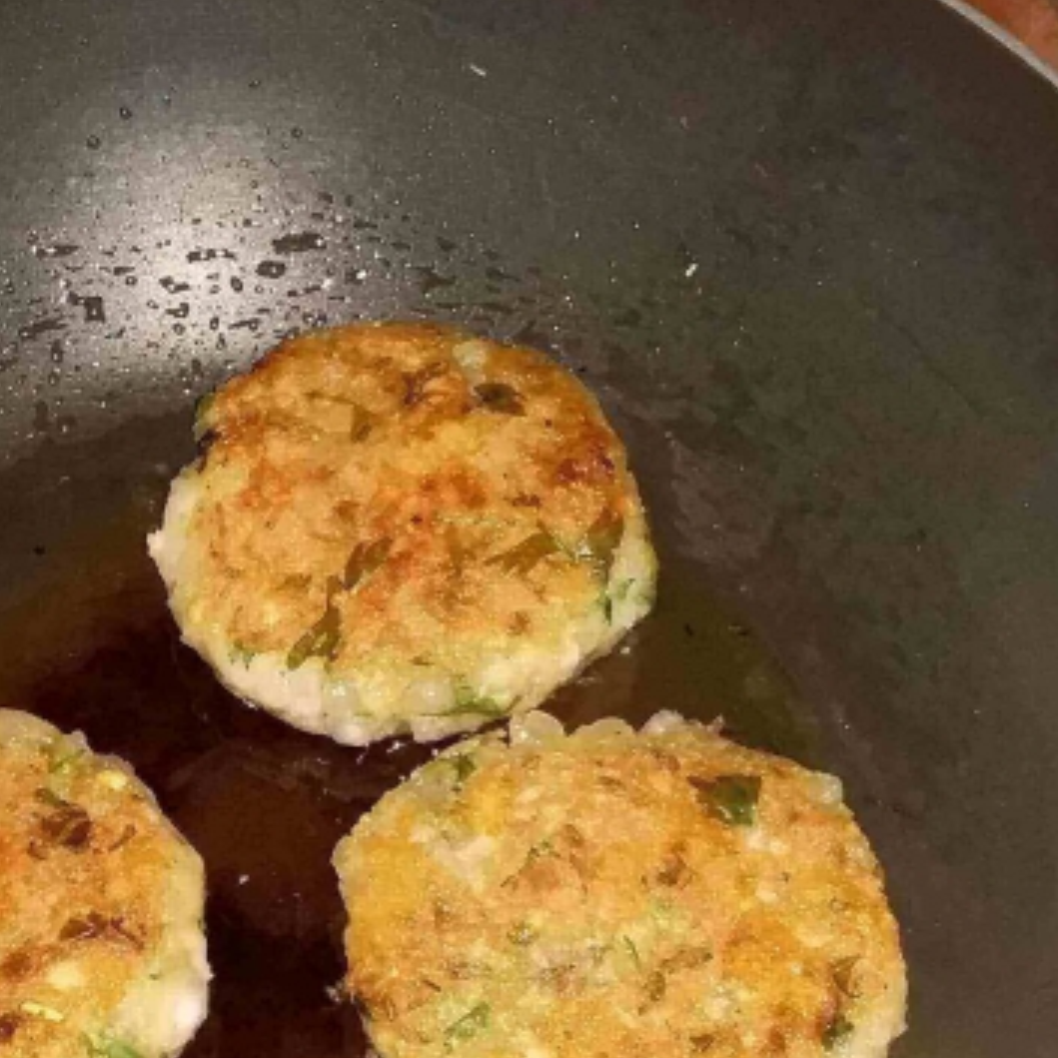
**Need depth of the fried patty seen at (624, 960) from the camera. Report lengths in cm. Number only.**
30.8

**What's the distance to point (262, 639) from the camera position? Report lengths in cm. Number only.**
32.7

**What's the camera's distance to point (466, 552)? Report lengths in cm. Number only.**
32.8

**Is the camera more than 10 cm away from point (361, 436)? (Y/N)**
Y

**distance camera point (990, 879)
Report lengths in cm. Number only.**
31.6

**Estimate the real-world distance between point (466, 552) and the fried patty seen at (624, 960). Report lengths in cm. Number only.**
6.0

